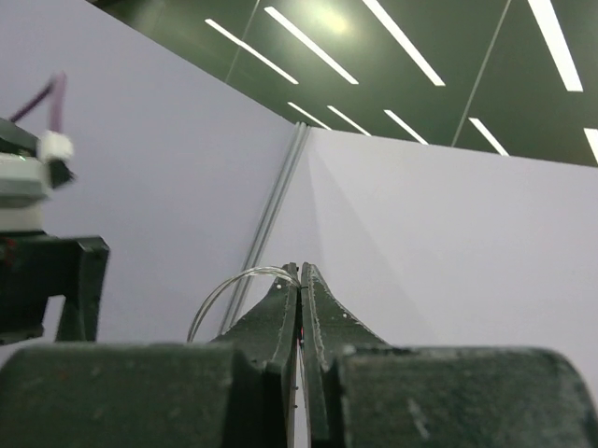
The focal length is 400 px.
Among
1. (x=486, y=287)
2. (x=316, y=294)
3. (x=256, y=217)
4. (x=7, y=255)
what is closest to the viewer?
(x=316, y=294)

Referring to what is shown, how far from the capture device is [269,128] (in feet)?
3.563

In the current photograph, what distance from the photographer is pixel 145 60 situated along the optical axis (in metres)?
0.853

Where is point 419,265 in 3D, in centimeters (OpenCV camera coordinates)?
(24.2, 8.4, 80.7)

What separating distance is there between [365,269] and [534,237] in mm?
343

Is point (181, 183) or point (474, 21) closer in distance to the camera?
point (181, 183)

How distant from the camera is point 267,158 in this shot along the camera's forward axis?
110.7 centimetres

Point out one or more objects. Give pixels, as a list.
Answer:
- thin clear wire [257,271]

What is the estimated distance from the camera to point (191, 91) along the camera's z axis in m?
0.930

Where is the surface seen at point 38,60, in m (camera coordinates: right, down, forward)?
(-0.476, -0.300, 0.740)

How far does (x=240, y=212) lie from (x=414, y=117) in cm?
169.5

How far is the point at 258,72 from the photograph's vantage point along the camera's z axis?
9.064 ft

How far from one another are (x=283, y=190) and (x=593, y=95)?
4.942 ft

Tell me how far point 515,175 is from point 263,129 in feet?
2.044

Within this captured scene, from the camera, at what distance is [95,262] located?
300mm

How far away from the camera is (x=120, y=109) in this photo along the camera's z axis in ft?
2.771

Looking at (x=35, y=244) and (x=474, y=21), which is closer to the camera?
(x=35, y=244)

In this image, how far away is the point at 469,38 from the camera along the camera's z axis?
70.86 inches
